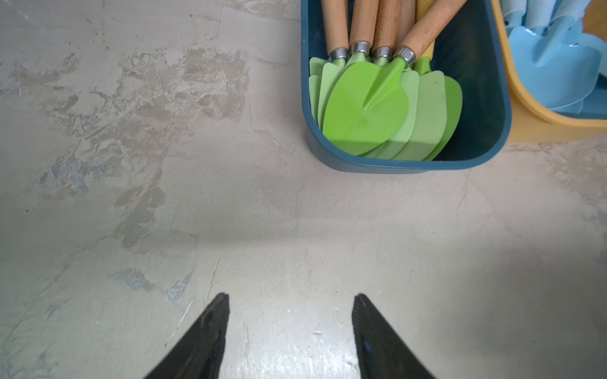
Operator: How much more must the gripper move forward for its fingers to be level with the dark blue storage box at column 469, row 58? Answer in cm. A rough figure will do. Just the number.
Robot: 16
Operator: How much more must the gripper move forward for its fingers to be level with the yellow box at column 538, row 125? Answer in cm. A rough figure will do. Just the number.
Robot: 12
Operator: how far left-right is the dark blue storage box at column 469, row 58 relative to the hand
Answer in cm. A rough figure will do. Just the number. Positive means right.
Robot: 16
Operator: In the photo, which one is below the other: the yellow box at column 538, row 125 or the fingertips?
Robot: the fingertips
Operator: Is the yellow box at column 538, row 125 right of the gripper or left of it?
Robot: right
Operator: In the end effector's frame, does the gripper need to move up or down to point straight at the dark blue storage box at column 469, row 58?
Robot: up
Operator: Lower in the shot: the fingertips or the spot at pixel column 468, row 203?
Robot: the fingertips
